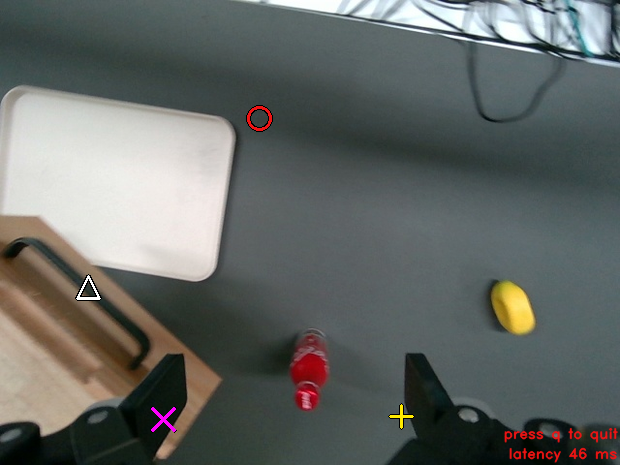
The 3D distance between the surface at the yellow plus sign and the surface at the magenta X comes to sixty centimetres.
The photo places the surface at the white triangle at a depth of thirty-seven centimetres.
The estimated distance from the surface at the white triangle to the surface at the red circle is thirty-six centimetres.
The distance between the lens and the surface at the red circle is sixty centimetres.
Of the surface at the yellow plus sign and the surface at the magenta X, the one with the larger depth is the surface at the yellow plus sign.
